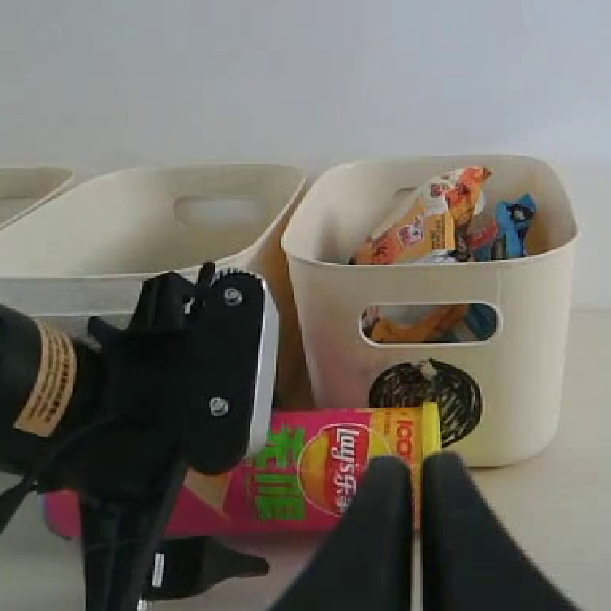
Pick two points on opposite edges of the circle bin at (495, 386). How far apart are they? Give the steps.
True span ~ 15.8 cm
Opposite edges: (299, 311), (568, 311)
Span in the image = 568 - 299 = 269 px
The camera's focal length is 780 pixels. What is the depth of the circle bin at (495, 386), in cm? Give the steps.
Depth = focal length * true span / span in the image = 780 * 15.8 / 269 = 45.8 cm
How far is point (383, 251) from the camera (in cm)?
57.7
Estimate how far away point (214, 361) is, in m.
0.284
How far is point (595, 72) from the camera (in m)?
0.599
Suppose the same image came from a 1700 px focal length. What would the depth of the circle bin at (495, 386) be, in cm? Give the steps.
Depth = focal length * true span / span in the image = 1700 * 15.8 / 269 = 99.9 cm
